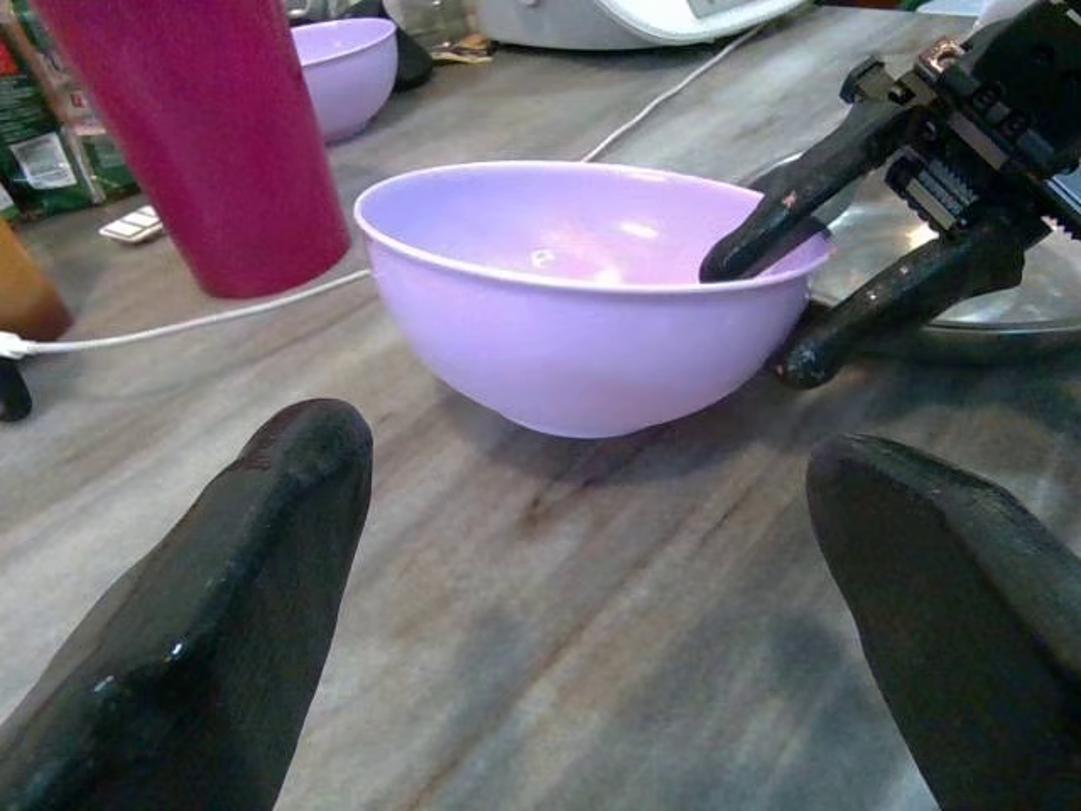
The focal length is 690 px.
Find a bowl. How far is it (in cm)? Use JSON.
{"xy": [485, 269], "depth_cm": 16.8}
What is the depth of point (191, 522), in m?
0.07
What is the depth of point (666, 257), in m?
0.26
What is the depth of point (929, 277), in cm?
19.0
